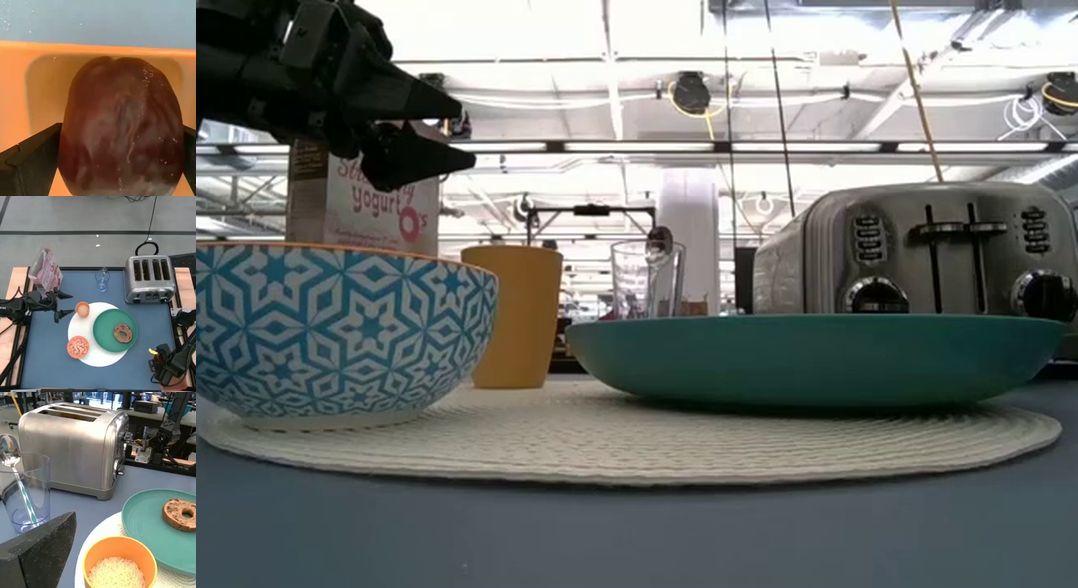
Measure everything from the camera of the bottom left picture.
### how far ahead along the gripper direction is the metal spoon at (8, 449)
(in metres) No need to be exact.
~0.18 metres

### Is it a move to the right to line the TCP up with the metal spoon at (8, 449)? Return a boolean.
false

